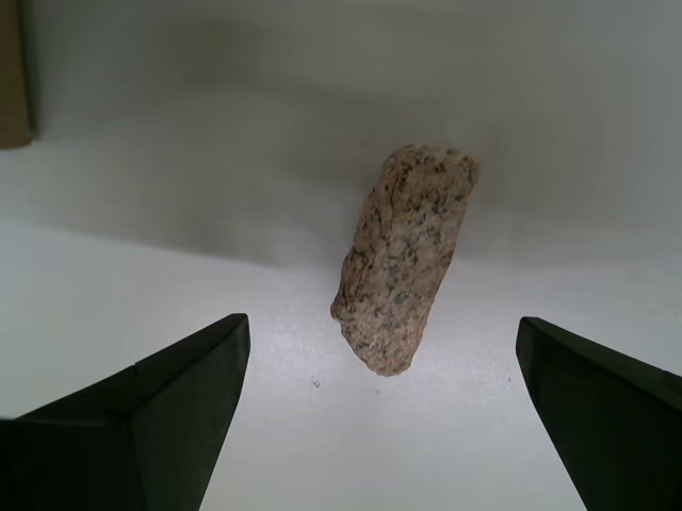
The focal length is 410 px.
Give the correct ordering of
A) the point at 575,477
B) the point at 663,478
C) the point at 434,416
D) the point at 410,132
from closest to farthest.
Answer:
the point at 663,478, the point at 575,477, the point at 410,132, the point at 434,416

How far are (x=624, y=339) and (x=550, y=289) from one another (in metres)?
0.033

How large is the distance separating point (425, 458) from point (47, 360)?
0.136 m

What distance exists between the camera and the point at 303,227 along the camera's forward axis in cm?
12.9

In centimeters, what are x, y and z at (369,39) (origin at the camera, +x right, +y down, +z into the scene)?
(0.6, -6.2, 11.7)

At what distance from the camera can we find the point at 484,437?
148 mm

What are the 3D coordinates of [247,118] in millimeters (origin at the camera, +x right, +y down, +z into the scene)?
(-30, -41, 121)

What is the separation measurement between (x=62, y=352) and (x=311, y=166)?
4.12 inches

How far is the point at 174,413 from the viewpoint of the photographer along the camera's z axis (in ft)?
0.229

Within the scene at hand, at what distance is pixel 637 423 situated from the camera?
0.220 ft

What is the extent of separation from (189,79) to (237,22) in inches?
0.82

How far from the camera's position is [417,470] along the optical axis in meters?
0.151

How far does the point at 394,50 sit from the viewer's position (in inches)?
4.63

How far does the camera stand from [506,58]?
0.390ft

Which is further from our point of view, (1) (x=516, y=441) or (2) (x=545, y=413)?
(1) (x=516, y=441)

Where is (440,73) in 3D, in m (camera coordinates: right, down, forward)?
(0.027, -0.053, 0.119)

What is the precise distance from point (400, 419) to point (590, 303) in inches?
2.99

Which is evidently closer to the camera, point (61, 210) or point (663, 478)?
point (663, 478)

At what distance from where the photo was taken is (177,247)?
130mm

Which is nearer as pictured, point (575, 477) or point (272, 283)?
point (575, 477)

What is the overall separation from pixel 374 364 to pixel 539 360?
40 mm

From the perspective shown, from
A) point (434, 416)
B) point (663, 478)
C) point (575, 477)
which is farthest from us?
point (434, 416)

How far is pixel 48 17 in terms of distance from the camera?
0.113 m
